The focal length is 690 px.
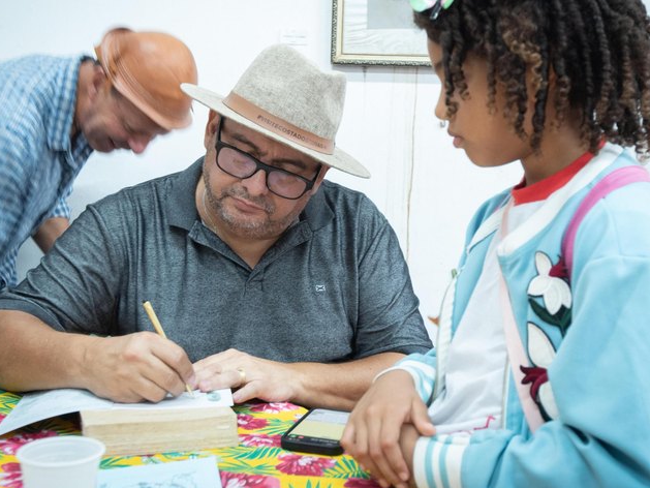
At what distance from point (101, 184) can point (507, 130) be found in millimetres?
1734

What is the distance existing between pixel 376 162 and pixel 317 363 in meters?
0.93

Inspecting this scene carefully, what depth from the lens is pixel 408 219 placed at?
239 cm

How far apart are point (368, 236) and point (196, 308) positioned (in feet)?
1.62

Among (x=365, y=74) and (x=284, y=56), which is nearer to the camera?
(x=284, y=56)

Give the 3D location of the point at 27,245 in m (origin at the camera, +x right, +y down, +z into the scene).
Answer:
(-1.00, 0.00, 2.35)

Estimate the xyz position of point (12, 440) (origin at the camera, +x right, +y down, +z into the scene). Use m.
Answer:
(-0.46, 0.29, 1.03)

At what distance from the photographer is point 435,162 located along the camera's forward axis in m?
2.36

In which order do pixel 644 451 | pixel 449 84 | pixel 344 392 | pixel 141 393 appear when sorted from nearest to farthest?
pixel 644 451 → pixel 449 84 → pixel 141 393 → pixel 344 392

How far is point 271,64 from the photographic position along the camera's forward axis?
1.66m

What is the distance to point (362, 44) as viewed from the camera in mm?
2258

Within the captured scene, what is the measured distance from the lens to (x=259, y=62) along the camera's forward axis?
1671 millimetres

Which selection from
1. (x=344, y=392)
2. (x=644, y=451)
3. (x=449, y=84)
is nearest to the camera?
(x=644, y=451)

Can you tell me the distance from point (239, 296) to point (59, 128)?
25.3 inches

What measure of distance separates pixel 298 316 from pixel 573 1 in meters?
1.06

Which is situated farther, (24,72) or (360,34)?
(360,34)

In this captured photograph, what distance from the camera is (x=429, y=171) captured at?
2362 millimetres

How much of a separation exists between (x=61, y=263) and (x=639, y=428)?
1329 mm

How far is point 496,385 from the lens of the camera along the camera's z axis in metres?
0.87

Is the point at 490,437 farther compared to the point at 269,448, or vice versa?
the point at 269,448

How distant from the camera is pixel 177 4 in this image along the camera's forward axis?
7.41 ft

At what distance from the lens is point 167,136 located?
2300 millimetres

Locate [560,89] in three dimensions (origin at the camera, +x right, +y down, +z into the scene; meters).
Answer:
(0.29, -0.19, 0.85)
